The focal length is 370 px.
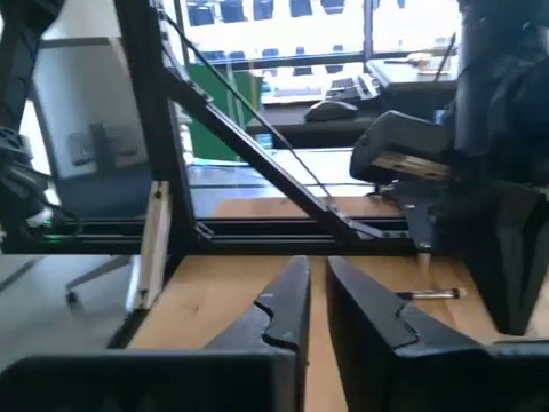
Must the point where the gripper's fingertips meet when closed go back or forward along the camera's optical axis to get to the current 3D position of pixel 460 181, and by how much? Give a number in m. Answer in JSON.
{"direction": "forward", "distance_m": 0.097}

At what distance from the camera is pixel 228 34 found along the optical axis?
113.96 inches

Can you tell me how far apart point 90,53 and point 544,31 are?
211.6cm

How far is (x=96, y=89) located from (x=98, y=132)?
0.217m

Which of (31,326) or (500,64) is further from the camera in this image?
(31,326)

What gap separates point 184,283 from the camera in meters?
0.459

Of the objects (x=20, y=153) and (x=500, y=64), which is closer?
(x=500, y=64)

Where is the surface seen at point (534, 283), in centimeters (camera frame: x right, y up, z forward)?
(13.6, -4.0, 18.8)

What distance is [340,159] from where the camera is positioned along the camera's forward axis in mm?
955

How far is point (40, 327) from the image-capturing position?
5.918 feet

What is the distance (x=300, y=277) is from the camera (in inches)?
3.51

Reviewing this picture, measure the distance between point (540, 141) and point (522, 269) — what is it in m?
0.069

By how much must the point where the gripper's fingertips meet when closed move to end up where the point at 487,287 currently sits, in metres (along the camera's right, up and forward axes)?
(0.102, -0.025, 0.088)

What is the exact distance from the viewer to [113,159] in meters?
2.083

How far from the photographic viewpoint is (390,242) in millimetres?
468

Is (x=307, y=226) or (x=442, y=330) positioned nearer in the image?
(x=442, y=330)

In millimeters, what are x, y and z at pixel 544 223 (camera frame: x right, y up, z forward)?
(142, -9, 189)

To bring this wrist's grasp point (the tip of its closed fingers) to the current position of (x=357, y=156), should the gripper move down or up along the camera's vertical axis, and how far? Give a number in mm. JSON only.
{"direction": "up", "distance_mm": 47}

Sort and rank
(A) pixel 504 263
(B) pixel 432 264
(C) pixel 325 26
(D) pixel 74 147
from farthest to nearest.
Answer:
(C) pixel 325 26, (D) pixel 74 147, (B) pixel 432 264, (A) pixel 504 263

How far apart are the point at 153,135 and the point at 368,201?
0.347 metres

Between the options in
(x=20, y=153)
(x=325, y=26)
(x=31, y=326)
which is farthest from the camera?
(x=325, y=26)

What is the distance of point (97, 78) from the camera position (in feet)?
6.370

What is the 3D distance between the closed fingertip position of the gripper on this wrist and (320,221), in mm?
365

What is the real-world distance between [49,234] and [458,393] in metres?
0.641

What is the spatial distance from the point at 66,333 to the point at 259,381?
2049 mm

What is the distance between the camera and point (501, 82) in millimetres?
203

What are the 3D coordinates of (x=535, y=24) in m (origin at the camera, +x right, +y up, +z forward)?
(0.149, 0.103, 0.205)
